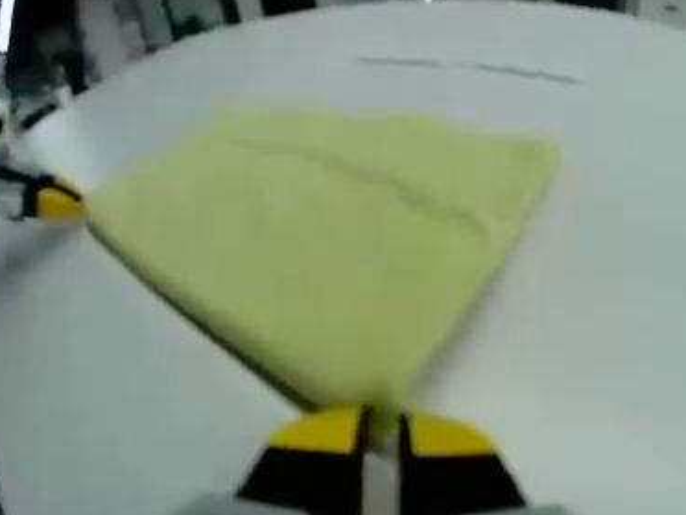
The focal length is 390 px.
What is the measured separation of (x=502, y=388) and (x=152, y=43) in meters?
6.342

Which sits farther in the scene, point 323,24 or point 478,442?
point 323,24

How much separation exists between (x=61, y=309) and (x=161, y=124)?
1.126ft

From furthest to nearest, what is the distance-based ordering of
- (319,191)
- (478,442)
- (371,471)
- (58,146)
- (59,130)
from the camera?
(59,130)
(58,146)
(319,191)
(371,471)
(478,442)

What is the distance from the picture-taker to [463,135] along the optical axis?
10.32 inches

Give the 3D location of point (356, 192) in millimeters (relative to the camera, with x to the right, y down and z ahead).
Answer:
(8, -38, 229)

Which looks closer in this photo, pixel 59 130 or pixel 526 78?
pixel 526 78

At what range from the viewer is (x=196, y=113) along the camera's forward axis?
467 mm

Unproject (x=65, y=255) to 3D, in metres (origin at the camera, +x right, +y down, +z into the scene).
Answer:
(-0.243, 0.004, 0.275)

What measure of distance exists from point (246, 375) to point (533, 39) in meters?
0.566

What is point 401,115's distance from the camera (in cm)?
30.7

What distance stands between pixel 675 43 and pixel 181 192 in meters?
0.767

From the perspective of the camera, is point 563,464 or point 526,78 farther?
point 526,78

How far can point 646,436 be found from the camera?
0.307 feet

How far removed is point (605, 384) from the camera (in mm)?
114

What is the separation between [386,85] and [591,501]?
1.310 ft

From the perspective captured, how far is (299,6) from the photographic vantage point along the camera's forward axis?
231.6 cm

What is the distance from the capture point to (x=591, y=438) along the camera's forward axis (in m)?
0.102

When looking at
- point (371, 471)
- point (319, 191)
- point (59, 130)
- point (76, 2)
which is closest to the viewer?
point (371, 471)

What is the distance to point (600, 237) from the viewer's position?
0.166 m

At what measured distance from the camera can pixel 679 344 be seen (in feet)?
0.366

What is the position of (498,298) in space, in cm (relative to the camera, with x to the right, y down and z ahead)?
(6.6, 1.8, 15.6)

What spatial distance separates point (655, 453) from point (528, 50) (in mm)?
486
